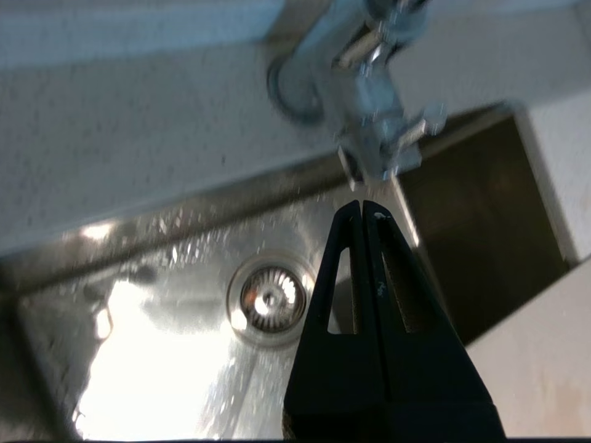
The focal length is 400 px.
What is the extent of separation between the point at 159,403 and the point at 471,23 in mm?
526

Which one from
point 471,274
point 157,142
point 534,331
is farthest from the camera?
point 471,274

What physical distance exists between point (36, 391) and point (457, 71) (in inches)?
20.12

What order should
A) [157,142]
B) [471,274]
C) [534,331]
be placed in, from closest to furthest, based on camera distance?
[157,142] → [534,331] → [471,274]

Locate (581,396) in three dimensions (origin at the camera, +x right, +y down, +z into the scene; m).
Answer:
(0.281, 0.173, 0.363)

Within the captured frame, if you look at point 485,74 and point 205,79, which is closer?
point 205,79

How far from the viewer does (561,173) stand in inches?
16.41

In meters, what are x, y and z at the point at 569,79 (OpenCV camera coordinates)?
(0.319, -0.167, 0.437)

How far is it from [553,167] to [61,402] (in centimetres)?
56.1

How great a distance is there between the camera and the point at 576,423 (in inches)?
14.00

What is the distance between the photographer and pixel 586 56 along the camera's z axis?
0.418m

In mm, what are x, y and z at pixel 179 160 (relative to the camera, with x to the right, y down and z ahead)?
(-72, -39, 259)

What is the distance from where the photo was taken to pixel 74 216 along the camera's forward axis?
0.233m

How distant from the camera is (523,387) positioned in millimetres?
336

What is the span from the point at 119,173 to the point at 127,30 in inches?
3.21

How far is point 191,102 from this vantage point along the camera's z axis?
0.875 feet

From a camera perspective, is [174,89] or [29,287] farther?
[29,287]

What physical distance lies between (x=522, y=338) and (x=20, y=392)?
0.469 m

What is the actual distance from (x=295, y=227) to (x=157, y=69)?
29.6cm

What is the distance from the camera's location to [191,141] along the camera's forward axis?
0.264 metres

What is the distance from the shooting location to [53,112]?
9.20 inches

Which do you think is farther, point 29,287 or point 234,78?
point 29,287

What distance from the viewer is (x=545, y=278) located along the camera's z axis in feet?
1.285
